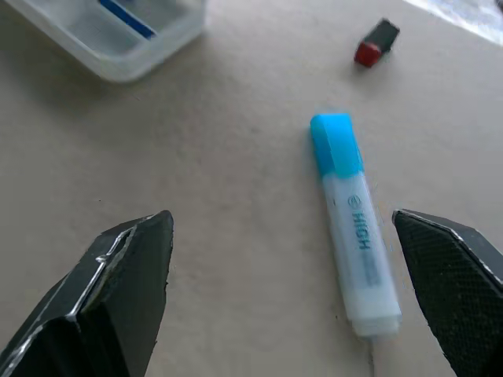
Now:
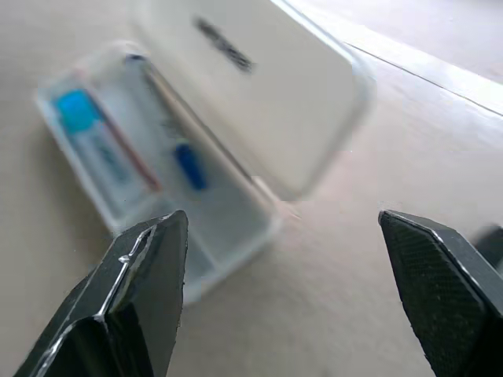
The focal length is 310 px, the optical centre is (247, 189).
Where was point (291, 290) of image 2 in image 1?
[220, 92]
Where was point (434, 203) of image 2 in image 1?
[330, 34]
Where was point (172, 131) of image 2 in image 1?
out of view
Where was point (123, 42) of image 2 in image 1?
out of view
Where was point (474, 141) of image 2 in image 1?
out of view
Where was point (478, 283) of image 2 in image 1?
on the gripper
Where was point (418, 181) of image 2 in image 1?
[317, 21]
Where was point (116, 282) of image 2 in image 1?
on the gripper
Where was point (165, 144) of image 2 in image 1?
out of view
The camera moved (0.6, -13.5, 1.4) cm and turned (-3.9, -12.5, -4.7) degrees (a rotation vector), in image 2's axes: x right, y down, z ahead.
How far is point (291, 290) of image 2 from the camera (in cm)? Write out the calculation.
Match in image 1: (220, 92)
Lens distortion: small
Corrected for the turn = (220, 92) rotated by (3.9, 12.5, 4.7) degrees = (297, 68)
Shift in y = 68 - 290 = -222 px
Pixels from centre = 68 - 189 = -121 px
Depth = (focal length · move down - pixels from centre · move ahead) / shift = (310 · (-13.5) - (-121) · 1.4) / (-222) = (-4185 - (-169.4)) / (-222) = -4015.6 / (-222) = 18.1 cm
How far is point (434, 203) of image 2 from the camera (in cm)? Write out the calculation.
Match in image 1: (330, 34)
Lens distortion: small
Corrected for the turn = (330, 34) rotated by (3.9, 12.5, 4.7) degrees = (429, 1)
Shift in y = 1 - 203 = -202 px
Pixels from centre = 1 - 189 = -188 px
Depth = (focal length · move down - pixels from centre · move ahead) / shift = (310 · (-13.5) - (-188) · 1.4) / (-202) = (-4185 - (-263.2)) / (-202) = -3921.8 / (-202) = 19.4 cm
